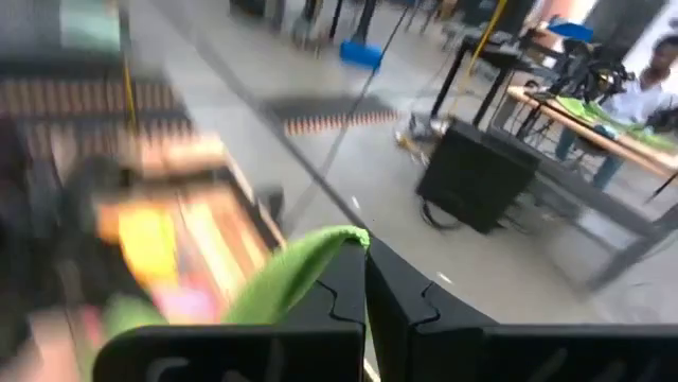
Calculate the distance from the spot at pixel (x=194, y=224) to the spot at pixel (x=674, y=137). (Unit: feet) A rough figure will do. Say it as you would aloud. -> Ten feet.
How far does the spot at pixel (x=194, y=224) lie from the point of view of this shot? (Unit: feet) A rough figure will do. Say it as you would aloud. -> Two feet.
How far does the spot at pixel (x=524, y=186) lie from the point of view of this shot? (Unit: feet) A rough figure will do. Say it as you would aloud. -> Seven feet.
Please tell me the depth of the spot at pixel (x=674, y=137) as seen from the camera. (Unit: feet) A rough figure will do. Say it as you would aloud. -> Eight feet.
Give me the range from the camera to the spot at pixel (x=654, y=127). (Unit: feet) A rough figure will do. Say it as you would aloud. -> Eight feet.
please estimate depth for the spot at pixel (x=452, y=220)
(Unit: feet) A rough figure will do. Say it as you would aloud. -> Eight feet.
